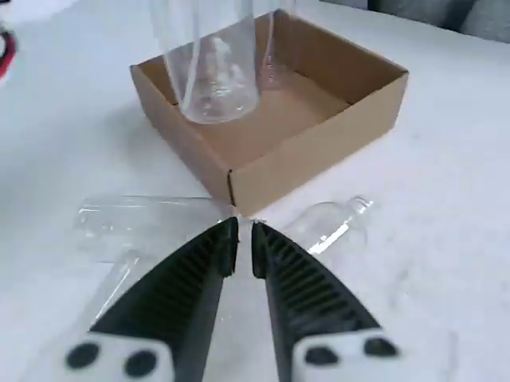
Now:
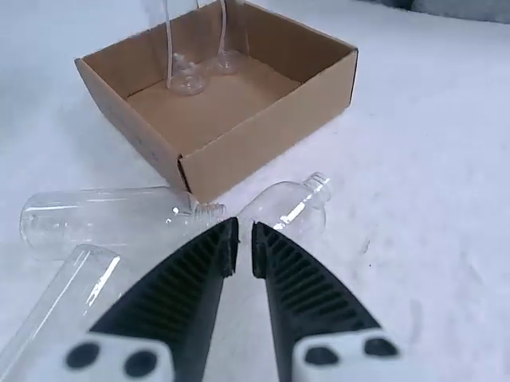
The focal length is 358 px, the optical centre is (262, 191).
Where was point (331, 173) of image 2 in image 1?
[373, 194]
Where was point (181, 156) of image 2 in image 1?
[231, 170]
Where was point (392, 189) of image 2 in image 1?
[435, 216]
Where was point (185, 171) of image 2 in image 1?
[232, 185]
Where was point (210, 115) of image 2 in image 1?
[256, 128]
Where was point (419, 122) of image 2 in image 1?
[466, 149]
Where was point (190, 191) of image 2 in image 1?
[234, 204]
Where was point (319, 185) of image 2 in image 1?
[362, 207]
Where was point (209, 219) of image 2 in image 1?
hidden
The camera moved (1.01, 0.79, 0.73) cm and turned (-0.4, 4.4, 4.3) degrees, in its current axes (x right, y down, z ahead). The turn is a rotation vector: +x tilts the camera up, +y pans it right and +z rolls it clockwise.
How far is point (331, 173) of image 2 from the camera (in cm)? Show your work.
Match in image 1: (373, 194)
Lens distortion: small
Without the rotation = (373, 194) rotated by (0.4, -4.4, -4.3) degrees = (343, 184)
Shift in x = 343 - 331 = 12 px
Pixels from centre = 343 - 262 = 81 px
Depth = (focal length * move right - pixels from centre * move ahead) / shift = (358 * 1.01 - 81 * 0.73) / 12 = (361.58 - 59.13) / 12 = 302.45 / 12 = 25.2 cm
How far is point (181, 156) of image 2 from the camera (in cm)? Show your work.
Match in image 1: (231, 170)
Lens distortion: small
Without the rotation = (231, 170) rotated by (0.4, -4.4, -4.3) degrees = (201, 171)
Shift in x = 201 - 181 = 20 px
Pixels from centre = 201 - 262 = -61 px
Depth = (focal length * move right - pixels from centre * move ahead) / shift = (358 * 1.01 - (-61) * 0.73) / 20 = (361.58 - (-44.53)) / 20 = 406.11 / 20 = 20.3 cm
